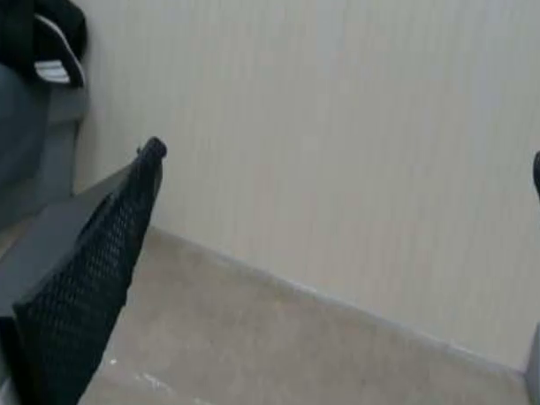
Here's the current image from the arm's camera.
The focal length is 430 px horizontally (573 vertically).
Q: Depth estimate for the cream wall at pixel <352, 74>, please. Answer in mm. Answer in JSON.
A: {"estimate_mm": 961}
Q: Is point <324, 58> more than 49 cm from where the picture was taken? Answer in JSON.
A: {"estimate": true}
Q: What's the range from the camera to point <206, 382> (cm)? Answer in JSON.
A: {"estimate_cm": 76.7}
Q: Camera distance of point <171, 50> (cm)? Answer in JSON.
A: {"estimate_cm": 108.3}
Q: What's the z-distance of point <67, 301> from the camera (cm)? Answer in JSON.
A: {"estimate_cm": 8.5}
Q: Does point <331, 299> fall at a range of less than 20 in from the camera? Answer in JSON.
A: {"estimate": false}
